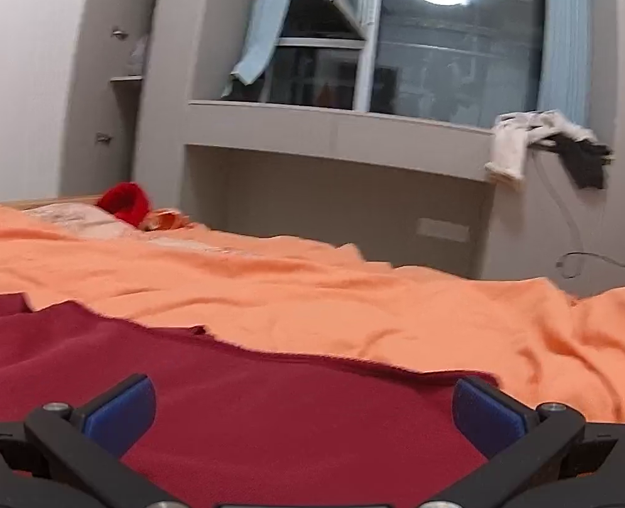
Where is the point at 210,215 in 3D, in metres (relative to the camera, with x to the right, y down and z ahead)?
(-0.524, -0.198, 2.360)

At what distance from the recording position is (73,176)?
2.059m

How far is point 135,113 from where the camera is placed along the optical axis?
7.731ft

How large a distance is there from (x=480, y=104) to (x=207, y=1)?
5.105 ft

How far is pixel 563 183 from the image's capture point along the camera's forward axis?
1.590 meters

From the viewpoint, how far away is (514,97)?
236.6 cm

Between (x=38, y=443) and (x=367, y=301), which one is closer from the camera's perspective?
(x=38, y=443)

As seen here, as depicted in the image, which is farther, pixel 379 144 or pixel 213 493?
pixel 379 144

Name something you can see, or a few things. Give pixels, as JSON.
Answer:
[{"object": "dark window", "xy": [456, 44]}]

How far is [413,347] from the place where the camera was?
0.437 m

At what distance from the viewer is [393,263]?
2.361 m

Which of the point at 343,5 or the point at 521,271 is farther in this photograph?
the point at 343,5

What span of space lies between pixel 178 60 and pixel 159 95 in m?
0.188

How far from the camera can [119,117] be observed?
226.4cm

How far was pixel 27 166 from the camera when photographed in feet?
5.909

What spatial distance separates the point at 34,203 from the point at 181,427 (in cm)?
116.8

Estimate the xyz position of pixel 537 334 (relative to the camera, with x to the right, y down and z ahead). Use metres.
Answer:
(0.250, 0.087, 0.468)

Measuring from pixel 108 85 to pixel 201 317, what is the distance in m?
2.137
